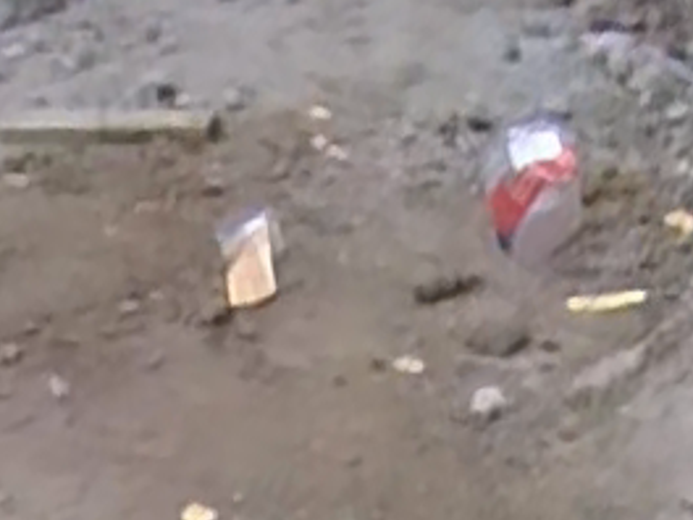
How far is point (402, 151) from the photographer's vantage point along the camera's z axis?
1404 millimetres

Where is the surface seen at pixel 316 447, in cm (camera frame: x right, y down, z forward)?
(-2.0, 12.5, 101.6)

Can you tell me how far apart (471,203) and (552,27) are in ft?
1.556

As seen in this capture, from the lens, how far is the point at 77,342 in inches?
46.22

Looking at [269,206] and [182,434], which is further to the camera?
[269,206]

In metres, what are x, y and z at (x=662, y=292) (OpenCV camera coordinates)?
(0.241, 0.025, 1.134)

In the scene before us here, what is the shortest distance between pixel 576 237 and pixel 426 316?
0.163 m

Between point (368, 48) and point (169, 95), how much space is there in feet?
0.801

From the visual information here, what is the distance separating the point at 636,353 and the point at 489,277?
18.9 centimetres

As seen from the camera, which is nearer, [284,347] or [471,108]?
[284,347]

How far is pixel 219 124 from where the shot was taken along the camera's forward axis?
148.9cm

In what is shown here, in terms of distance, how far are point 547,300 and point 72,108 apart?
1.994 feet

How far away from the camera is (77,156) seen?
1.452 m

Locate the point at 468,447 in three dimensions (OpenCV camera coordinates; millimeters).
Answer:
(81, 124, 996)

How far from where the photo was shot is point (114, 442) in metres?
1.053

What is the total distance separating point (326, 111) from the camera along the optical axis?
58.88 inches

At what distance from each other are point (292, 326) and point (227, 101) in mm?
466

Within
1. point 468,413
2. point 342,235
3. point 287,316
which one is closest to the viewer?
point 468,413

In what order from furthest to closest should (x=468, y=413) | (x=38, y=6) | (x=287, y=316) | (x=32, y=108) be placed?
(x=38, y=6) → (x=32, y=108) → (x=287, y=316) → (x=468, y=413)

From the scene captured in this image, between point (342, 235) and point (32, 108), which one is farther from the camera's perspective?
point (32, 108)

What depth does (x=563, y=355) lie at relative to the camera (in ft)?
3.542

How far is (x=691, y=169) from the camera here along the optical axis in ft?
4.241

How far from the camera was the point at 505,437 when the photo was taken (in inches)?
39.47
